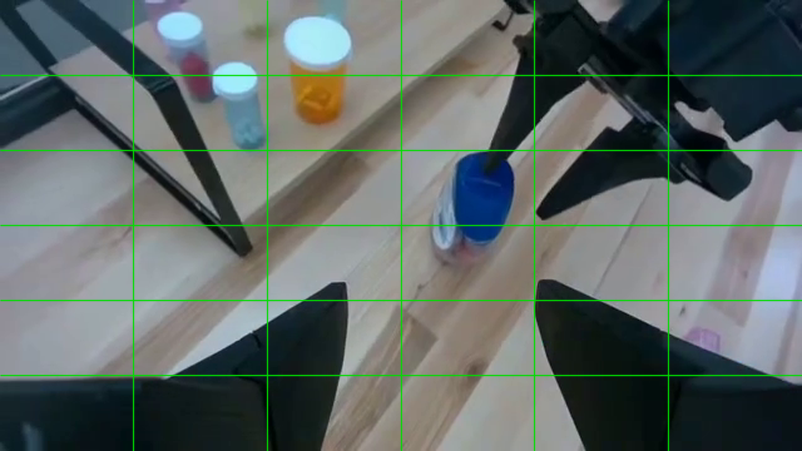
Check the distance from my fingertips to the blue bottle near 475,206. The fingertips are 172mm from the blue bottle near 475,206.
